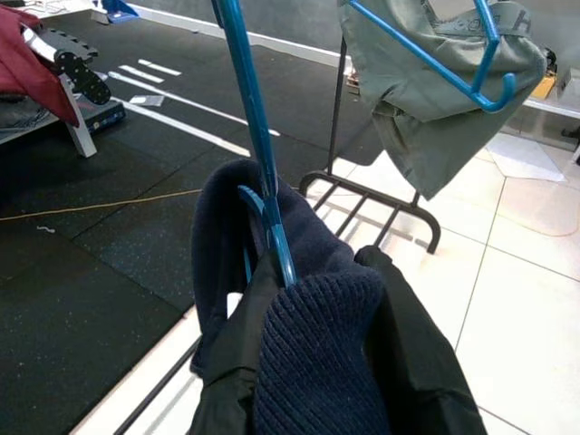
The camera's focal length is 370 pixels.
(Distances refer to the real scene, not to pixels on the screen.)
- Euclidean distance point (328,185) to point (546,325): 29.7 in
- depth at point (328,185): 51.2 in
- closer one (point (338,184), point (352,279)): point (352,279)
- which farther point (153,231) vs point (394,140): point (153,231)
- line length point (338,184) to point (394,140): 22.2 in
